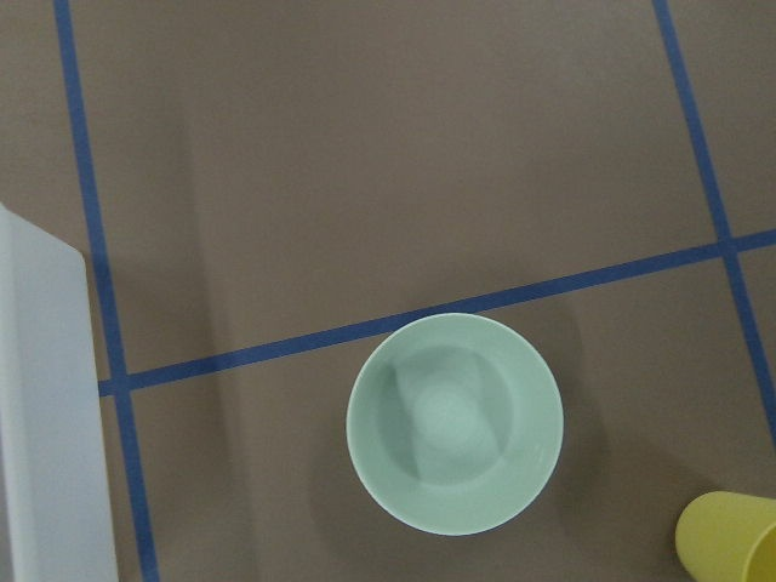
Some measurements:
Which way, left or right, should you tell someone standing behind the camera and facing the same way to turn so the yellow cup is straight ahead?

Right

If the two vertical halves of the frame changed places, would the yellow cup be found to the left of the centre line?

Yes

